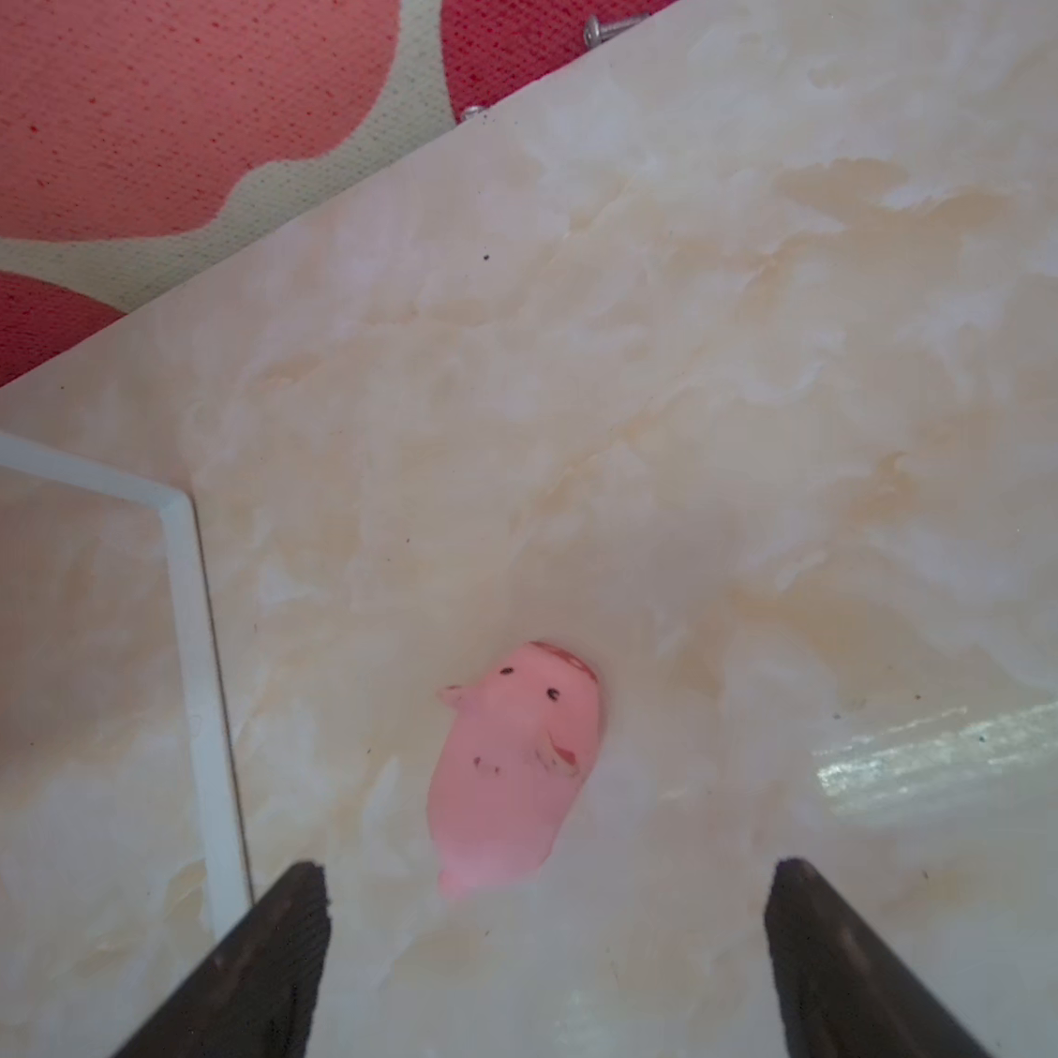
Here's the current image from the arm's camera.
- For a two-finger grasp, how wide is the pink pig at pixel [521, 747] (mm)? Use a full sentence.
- The width across the pink pig at pixel [521, 747] works out to 31 millimetres.
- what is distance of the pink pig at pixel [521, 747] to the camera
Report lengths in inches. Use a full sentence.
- The pink pig at pixel [521, 747] is at a depth of 4.9 inches.
